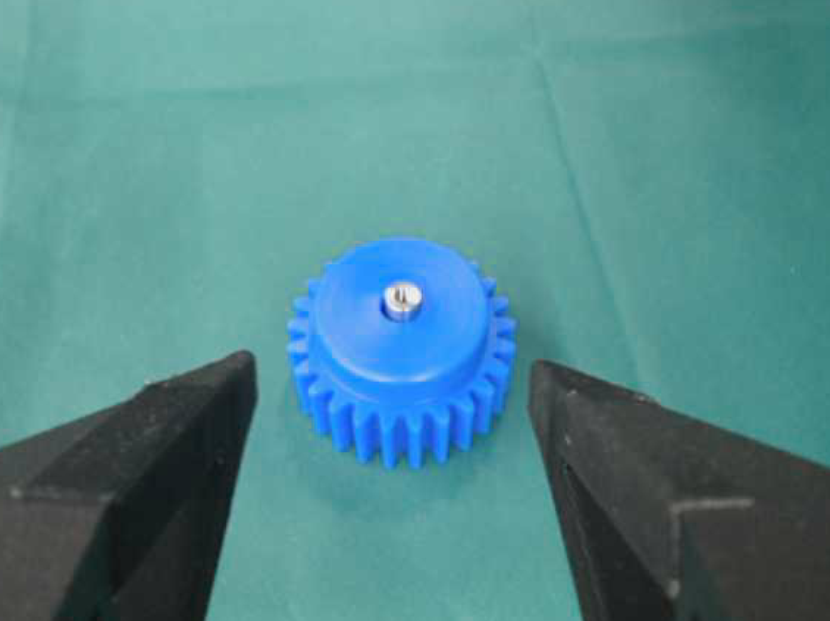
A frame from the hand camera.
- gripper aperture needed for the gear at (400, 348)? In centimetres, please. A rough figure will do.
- 8 centimeters
